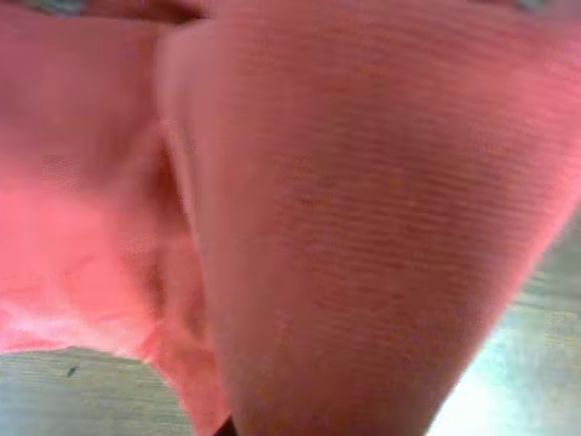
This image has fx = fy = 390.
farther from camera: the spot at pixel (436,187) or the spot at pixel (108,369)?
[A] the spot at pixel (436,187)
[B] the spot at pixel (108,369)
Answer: B
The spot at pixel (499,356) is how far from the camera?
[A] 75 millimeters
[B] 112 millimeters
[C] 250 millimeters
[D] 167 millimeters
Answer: C
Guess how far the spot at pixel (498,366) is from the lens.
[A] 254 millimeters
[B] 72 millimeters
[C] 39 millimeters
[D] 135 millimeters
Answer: A
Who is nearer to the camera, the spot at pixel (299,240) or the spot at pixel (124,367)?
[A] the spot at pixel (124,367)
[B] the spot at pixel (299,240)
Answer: B
